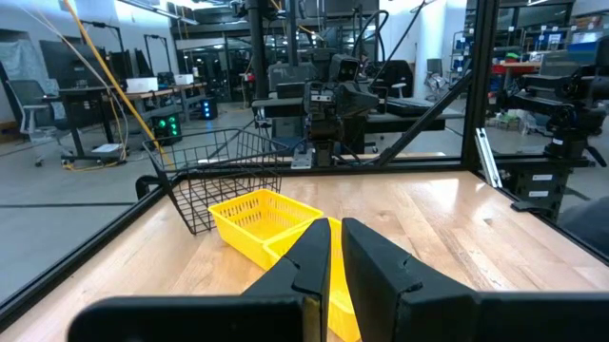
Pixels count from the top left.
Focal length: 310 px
The camera sees point column 55, row 47 at a depth of 11.8 ft.
Point column 117, row 175 is at a depth of 11.3 ft.
The front-to-back separation from point column 402, row 142 back to point column 66, row 161 is 10.7 ft.
Straight-line distance, point column 402, row 142 to point column 103, row 85: 14.6 ft.
The range from the camera to point column 101, row 35 is 14.6 ft.
Checking point column 103, row 85 against point column 536, row 189, the farther from the camera turns out to be point column 103, row 85.
The estimated distance from point column 117, row 175 to point column 536, row 189 is 12.5 ft.
